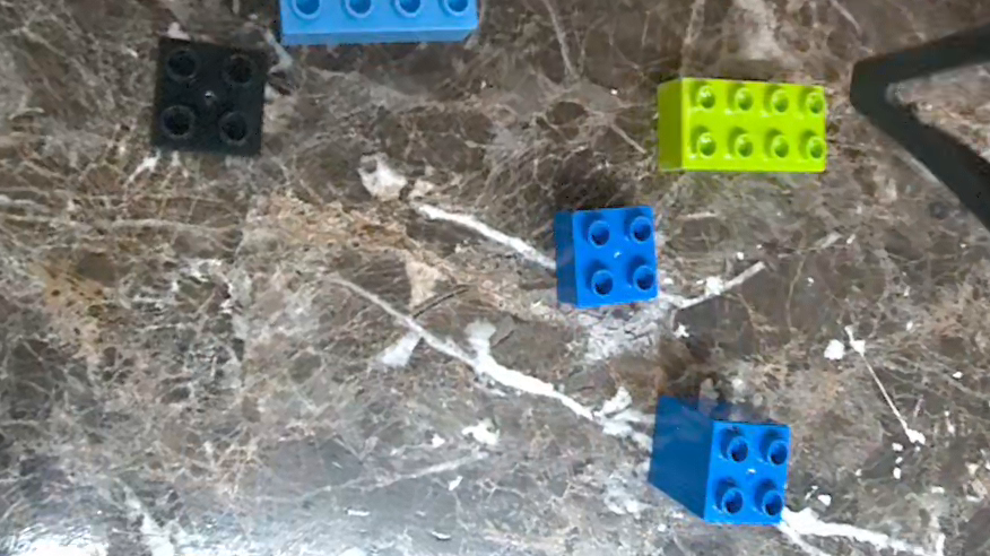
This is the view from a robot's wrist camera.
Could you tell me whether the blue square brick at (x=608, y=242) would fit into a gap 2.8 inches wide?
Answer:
yes
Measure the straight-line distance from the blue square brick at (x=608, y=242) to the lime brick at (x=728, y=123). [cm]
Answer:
around 6.5 centimetres
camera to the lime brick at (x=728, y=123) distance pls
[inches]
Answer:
around 11.2 inches
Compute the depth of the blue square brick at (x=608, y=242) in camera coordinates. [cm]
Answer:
around 26.5 centimetres
